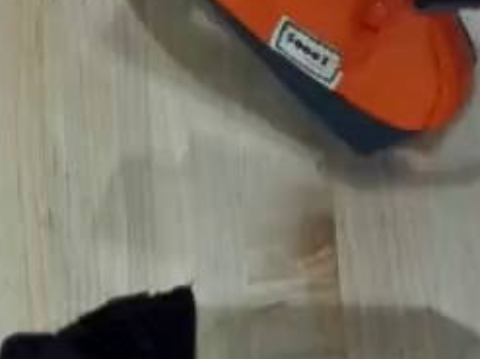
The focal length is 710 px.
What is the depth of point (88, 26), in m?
0.382
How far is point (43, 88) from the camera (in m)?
0.380
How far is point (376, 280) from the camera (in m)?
0.349
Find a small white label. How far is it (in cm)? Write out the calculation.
Pixel: (296, 43)
Edge pixels: (274, 30), (341, 75)
Apparent size = √((341 - 274)² + (75 - 30)²) = 81 px
True size ≈ 3.8 cm
Distance = focal length × true size / apparent size = 710 × 3.8 / 81 = 33.3 cm
